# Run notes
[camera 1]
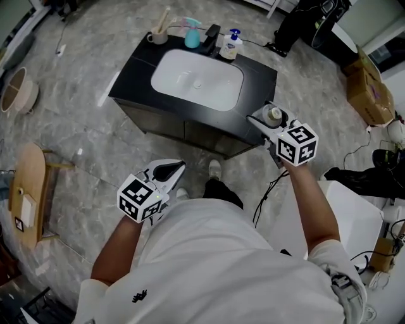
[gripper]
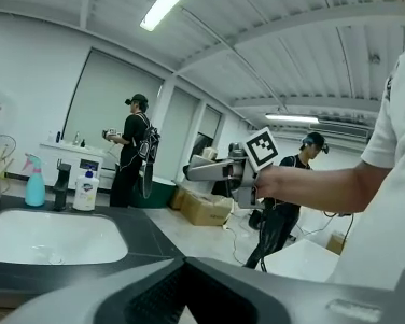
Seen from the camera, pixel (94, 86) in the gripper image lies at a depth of 2.48 meters.
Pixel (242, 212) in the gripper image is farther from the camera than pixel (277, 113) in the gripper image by 0.62 meters.
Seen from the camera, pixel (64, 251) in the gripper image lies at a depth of 0.31 meters.
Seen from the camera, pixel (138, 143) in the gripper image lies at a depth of 1.73 meters.
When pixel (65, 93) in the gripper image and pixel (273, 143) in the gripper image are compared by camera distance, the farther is pixel (65, 93) in the gripper image.
